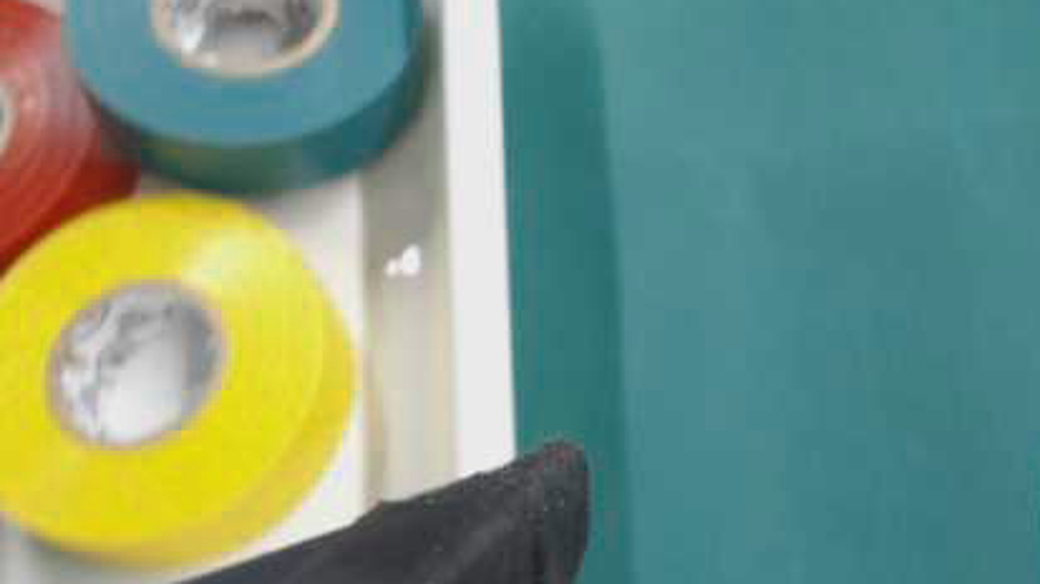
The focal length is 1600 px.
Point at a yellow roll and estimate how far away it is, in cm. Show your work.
Pixel: (260, 366)
Edge pixels: (168, 195), (168, 565)
Span in pixels = 565 - 195 = 370 px
True span ≈ 7.4 cm
Distance = focal length * true span / span in pixels = 1600 * 7.4 / 370 = 32.0 cm
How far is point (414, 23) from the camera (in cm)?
32.5
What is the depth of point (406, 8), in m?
0.326
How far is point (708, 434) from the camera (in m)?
0.313
